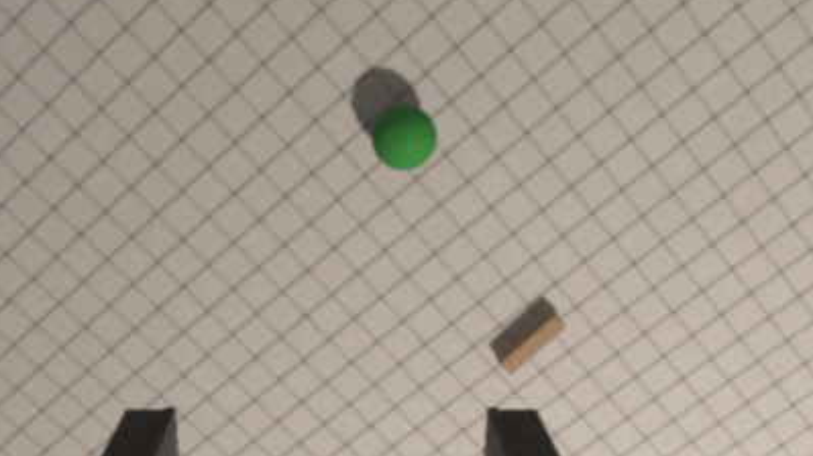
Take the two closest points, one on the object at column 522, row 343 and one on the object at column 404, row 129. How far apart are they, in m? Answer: 0.150 metres
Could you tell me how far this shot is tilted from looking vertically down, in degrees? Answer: 18°
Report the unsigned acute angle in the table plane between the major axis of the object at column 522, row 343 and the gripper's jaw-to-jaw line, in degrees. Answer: 47°
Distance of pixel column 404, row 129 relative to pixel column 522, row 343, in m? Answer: 0.186 metres
